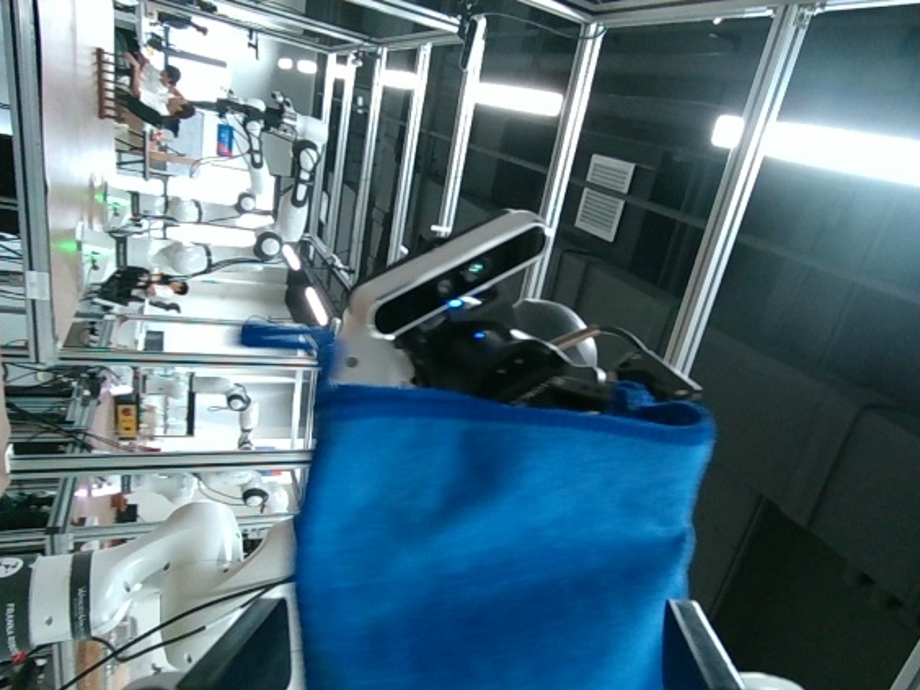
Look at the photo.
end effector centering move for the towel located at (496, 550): right 0.4 cm; up 1.3 cm
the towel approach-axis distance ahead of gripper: 3.0 cm
